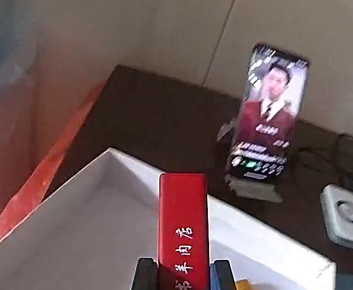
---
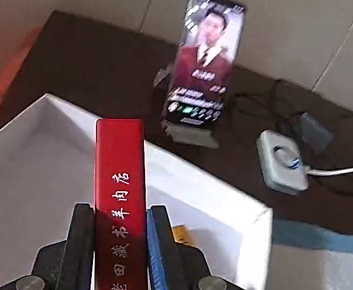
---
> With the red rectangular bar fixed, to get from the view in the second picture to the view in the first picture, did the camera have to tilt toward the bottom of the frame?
no
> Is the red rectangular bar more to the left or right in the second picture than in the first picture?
left
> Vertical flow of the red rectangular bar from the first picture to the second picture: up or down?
up
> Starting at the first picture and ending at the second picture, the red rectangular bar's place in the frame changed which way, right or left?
left
